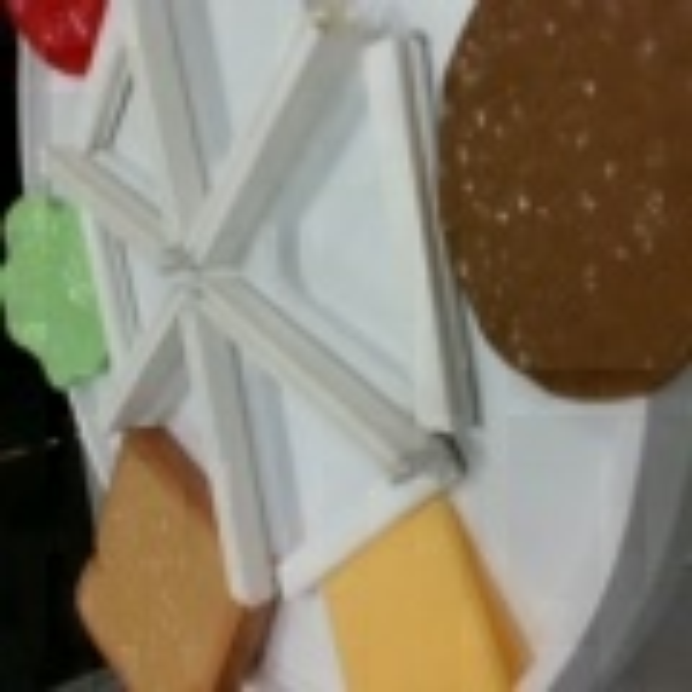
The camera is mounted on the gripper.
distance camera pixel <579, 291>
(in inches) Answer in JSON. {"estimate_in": 5.6}
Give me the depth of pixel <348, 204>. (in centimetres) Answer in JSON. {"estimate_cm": 20.2}
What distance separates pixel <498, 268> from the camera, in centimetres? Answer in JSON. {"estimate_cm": 16.1}
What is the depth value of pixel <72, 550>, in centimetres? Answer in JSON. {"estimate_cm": 60.5}
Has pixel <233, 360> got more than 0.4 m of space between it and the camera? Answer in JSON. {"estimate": false}
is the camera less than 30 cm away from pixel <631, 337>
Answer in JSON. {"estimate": true}
